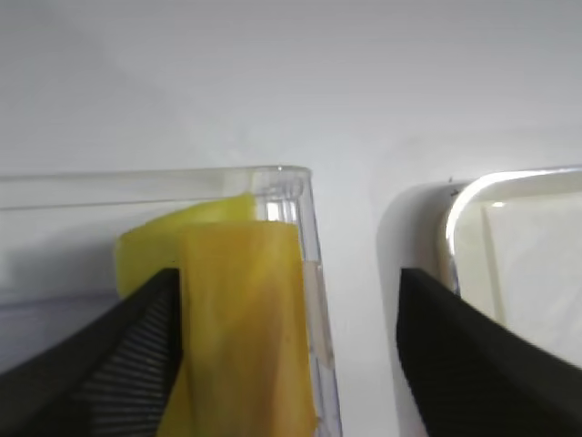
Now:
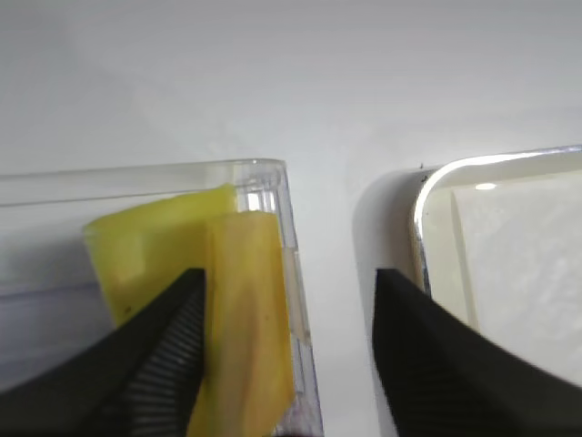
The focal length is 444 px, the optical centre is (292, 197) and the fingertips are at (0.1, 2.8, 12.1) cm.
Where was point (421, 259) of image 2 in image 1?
[453, 277]
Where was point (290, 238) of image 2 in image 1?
[312, 251]
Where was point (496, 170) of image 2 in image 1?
[530, 186]
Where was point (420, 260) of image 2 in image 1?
[452, 279]
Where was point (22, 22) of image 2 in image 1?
[37, 21]
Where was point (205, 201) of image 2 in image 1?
[222, 210]
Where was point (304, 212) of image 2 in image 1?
[328, 223]
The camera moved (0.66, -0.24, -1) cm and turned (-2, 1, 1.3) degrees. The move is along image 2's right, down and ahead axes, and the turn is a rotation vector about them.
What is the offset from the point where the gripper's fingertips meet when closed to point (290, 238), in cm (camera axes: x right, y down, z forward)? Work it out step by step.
Same point in image 1: (312, 251)
Lens distortion: small
Corrected for the turn = (312, 251) rotated by (2, -1, -1.3) degrees = (305, 235)
Disparity in x = 305 - 290 = 15 px
Pixels from centre = 305 - 292 = 13 px
Depth = (focal length · move right - pixels from centre · move ahead) / disparity = (444 · 0.66 - 13 · (-1)) / 15 = (293.04 - (-13)) / 15 = 306.04 / 15 = 20.4 cm
Right of the camera = (x - centre x) · depth / focal length = (290 - 292) · 20.4 / 444 = -0.1 cm
Down from the camera = (y - centre y) · depth / focal length = (238 - 197) · 20.4 / 444 = 1.9 cm
From the fingertips = (right, down, depth) - fingertips = (-0.1, 1.9, 20.4) - (0.1, 2.8, 12.1) = (-0.2, -0.9, 8.3) cm
Between the fingers? no
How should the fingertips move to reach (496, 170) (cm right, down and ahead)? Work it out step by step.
Same point in image 1: (530, 186)
Lens distortion: small
Corrected for the turn = (530, 186) rotated by (2, -1, -1.3) degrees = (520, 165)
Disparity in x = 520 - 496 = 24 px
Pixels from centre = 520 - 292 = 228 px
Depth = (focal length · move right - pixels from centre · move ahead) / disparity = (444 · 0.66 - 228 · (-1)) / 24 = (293.04 - (-228)) / 24 = 521.04 / 24 = 21.7 cm
Right of the camera = (x - centre x) · depth / focal length = (496 - 292) · 21.7 / 444 = 10.0 cm
Down from the camera = (y - centre y) · depth / focal length = (170 - 197) · 21.7 / 444 = -1.3 cm
From the fingertips = (right, down, depth) - fingertips = (10.0, -1.3, 21.7) - (0.1, 2.8, 12.1) = (9.9, -4.1, 9.6) cm
Between the fingers? no
